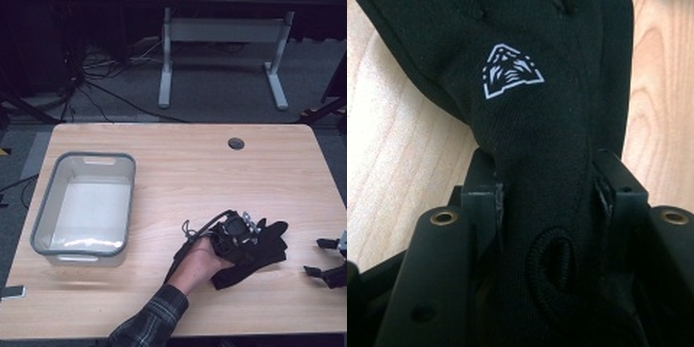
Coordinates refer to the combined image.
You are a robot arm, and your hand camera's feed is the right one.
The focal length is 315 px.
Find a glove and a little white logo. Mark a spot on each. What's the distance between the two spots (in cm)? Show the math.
Glove: pixel (538, 130), depth ≈ 9.0 cm
Little white logo: pixel (512, 70), depth ≈ 9.5 cm
Difference in the image plane ≈ 2.1 cm
Depth difference = 9.5 - 9.0 = 0.5 cm
Distance = √(difference in the image plane² + depth difference²) = √(2.1² + 0.5²) = 2.2 cm
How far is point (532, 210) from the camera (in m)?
0.083
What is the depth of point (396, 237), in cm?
10.9
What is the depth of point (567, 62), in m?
0.103
